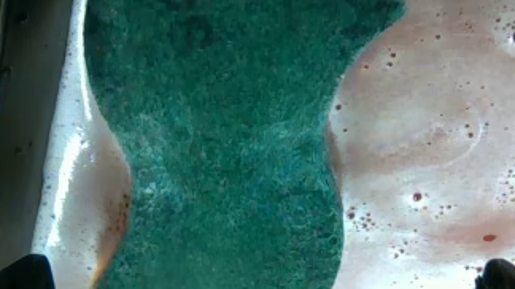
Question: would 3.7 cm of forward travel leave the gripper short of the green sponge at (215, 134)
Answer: Yes.

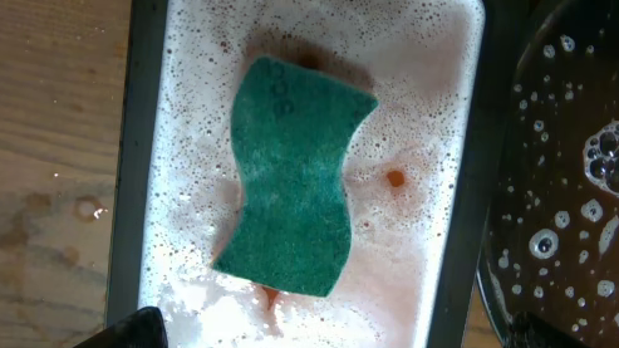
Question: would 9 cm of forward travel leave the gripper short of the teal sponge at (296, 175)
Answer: Yes.

